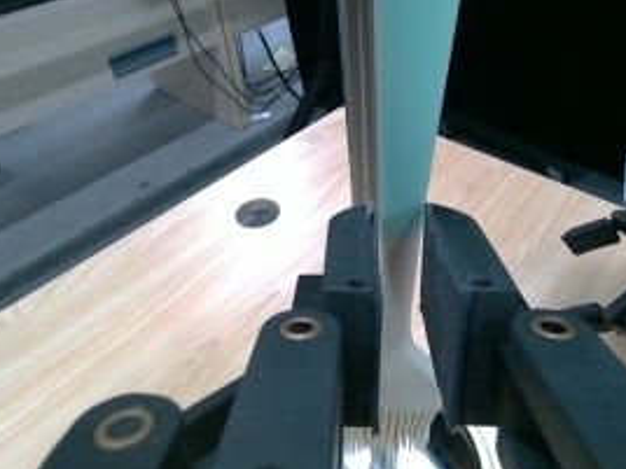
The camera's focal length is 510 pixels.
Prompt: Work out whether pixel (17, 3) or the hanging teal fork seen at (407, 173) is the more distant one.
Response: pixel (17, 3)

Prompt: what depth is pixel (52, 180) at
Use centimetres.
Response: 175.0 centimetres

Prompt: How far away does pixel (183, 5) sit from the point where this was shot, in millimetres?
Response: 1494 millimetres

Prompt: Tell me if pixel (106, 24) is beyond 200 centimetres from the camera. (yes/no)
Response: no

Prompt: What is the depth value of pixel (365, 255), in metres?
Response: 0.086 metres

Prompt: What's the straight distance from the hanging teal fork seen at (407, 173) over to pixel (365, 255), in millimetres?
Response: 19 millimetres

